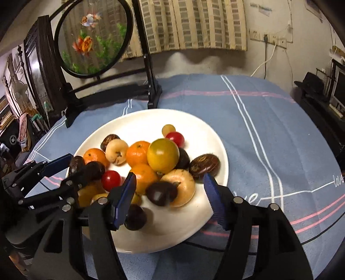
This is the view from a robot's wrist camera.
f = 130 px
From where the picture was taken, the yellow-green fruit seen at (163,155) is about 5.7 inches away.
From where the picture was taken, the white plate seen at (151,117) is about 10.4 inches away.
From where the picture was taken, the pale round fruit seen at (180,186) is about 5.5 inches away.
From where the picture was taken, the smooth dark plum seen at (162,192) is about 4.8 inches away.
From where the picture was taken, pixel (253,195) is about 5.1 inches away.
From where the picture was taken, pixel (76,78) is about 39.9 inches away.
